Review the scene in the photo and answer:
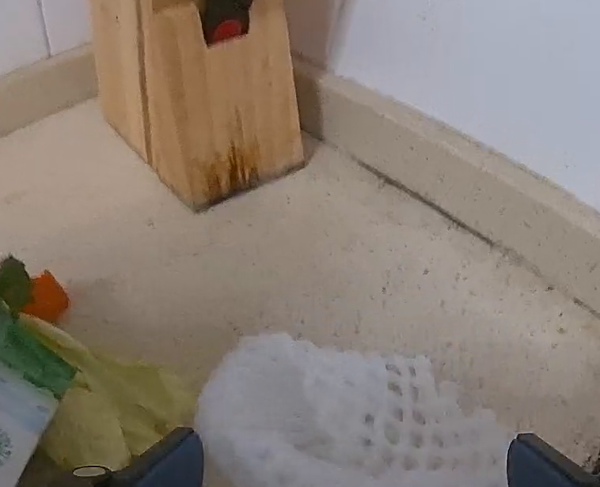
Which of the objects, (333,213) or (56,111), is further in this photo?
(56,111)

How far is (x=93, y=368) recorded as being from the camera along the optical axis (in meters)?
0.22

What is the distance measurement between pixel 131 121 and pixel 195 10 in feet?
0.36

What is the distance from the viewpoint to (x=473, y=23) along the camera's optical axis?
0.27m

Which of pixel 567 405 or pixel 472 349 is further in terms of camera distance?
pixel 472 349

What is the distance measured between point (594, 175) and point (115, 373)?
22.3 centimetres

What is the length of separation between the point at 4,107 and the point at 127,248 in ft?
0.66

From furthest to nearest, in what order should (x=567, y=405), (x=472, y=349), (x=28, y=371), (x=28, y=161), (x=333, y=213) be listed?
(x=28, y=161)
(x=333, y=213)
(x=472, y=349)
(x=567, y=405)
(x=28, y=371)

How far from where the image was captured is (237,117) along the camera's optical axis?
12.29 inches

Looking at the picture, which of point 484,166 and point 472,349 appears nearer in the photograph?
point 472,349

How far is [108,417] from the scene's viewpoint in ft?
0.67

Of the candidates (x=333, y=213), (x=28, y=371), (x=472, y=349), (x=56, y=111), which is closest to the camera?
(x=28, y=371)

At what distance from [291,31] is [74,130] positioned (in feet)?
0.56

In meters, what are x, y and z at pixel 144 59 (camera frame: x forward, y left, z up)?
(0.298, 0.083, 0.098)

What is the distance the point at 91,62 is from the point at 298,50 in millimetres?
174

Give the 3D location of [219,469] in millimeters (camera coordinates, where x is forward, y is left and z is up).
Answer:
(201, 30, -80)

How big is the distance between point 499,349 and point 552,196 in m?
0.08

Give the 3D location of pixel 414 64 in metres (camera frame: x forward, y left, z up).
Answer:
(0.309, -0.060, 0.099)

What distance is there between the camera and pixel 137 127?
0.35 m

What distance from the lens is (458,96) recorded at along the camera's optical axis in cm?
29.4

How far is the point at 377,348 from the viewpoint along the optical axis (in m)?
0.24

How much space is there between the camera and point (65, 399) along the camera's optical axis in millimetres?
205

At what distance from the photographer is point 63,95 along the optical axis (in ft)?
1.41
